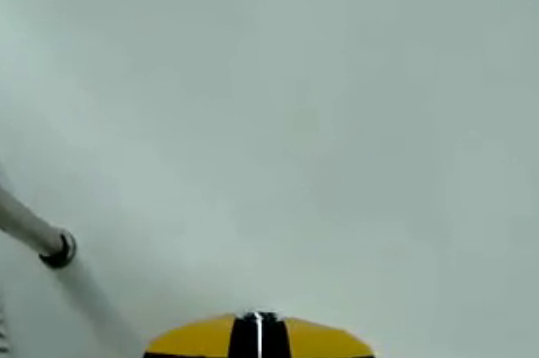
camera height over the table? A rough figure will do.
The camera is at 14cm.
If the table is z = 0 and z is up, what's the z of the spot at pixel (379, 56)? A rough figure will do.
Its height is 0cm.
